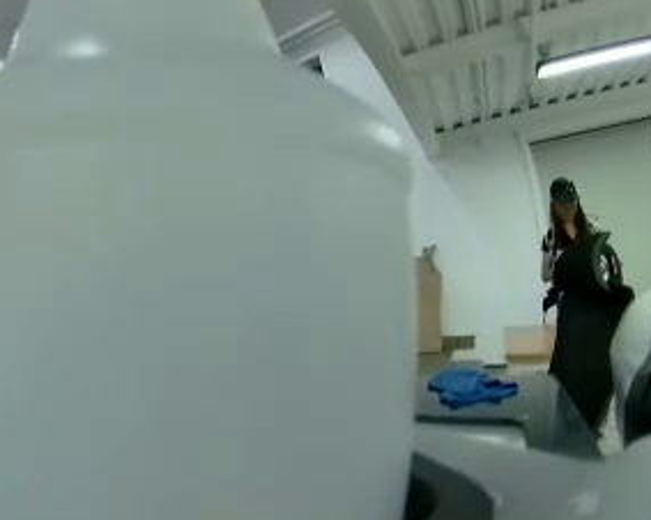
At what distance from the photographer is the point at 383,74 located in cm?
262.2

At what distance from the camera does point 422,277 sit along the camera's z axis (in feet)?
15.02

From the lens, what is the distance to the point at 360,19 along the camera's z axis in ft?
6.43

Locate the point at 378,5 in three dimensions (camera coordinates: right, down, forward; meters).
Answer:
(0.458, -1.565, 2.051)

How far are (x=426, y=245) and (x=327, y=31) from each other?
3.42 m

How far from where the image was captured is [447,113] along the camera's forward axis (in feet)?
13.30

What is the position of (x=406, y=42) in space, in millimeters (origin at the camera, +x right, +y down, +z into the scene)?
(735, -1639, 2632)

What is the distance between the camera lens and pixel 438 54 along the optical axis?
8.951ft

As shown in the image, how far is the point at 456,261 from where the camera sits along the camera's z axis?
454.1cm

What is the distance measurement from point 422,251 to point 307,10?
3.75 meters

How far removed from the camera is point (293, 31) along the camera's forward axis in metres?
4.74

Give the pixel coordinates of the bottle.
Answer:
[141,353]

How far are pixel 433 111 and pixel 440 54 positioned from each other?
1.26m

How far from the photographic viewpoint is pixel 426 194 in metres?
4.68
